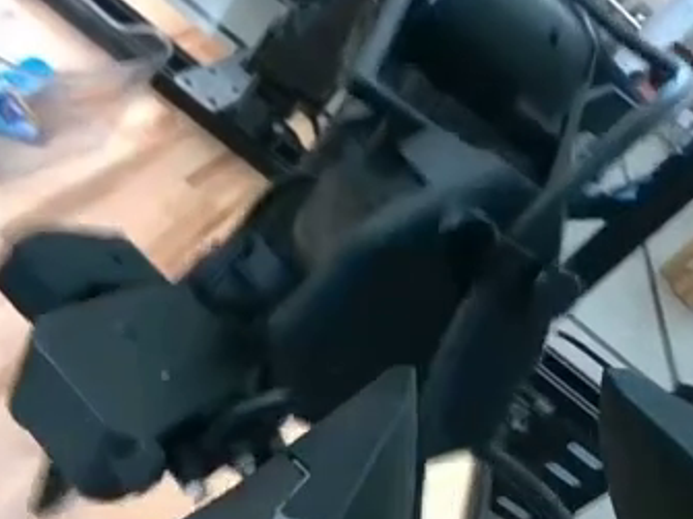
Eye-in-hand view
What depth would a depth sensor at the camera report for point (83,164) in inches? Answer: Close to 23.2 inches.
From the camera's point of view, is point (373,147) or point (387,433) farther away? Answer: Point (373,147), I'd say.
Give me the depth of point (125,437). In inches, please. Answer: Approximately 7.3 inches.
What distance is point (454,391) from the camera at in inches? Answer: I'd estimate 6.5 inches.
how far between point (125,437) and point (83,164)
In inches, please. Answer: Close to 17.6 inches.
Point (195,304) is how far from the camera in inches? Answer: I'd estimate 9.1 inches.
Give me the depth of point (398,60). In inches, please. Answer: That's 8.3 inches.
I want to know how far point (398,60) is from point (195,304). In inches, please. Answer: Around 4.1 inches, point to point.
